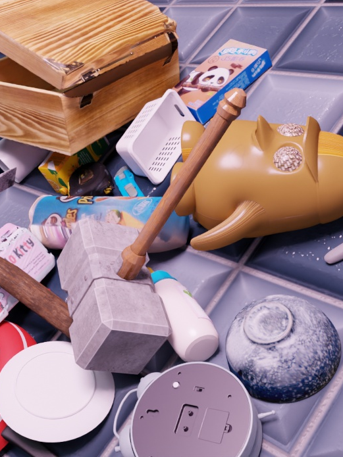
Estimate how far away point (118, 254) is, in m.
0.575
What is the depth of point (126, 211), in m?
0.776
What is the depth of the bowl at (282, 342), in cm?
60.2
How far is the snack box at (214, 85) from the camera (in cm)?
95.0
